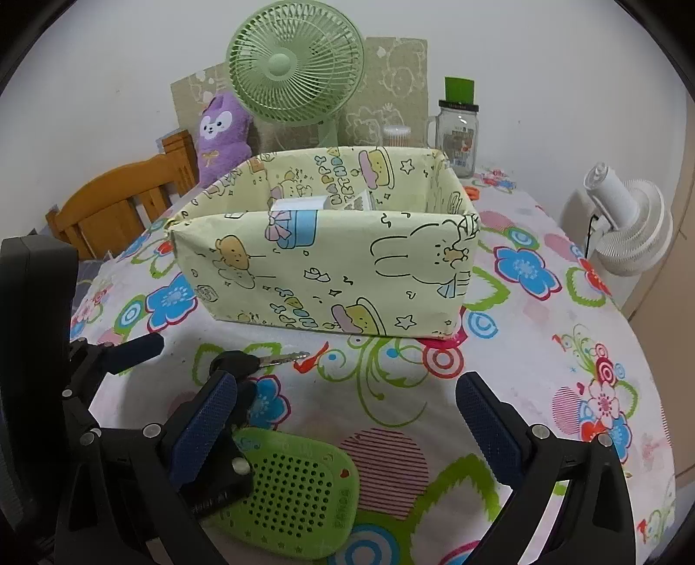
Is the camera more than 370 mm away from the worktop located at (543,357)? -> nope
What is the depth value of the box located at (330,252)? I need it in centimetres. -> about 13.9 cm
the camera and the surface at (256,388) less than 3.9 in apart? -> nope
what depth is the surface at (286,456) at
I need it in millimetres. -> about 130 mm
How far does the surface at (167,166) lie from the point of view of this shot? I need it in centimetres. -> about 52.0 cm
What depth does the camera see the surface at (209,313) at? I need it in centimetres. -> about 22.7 cm
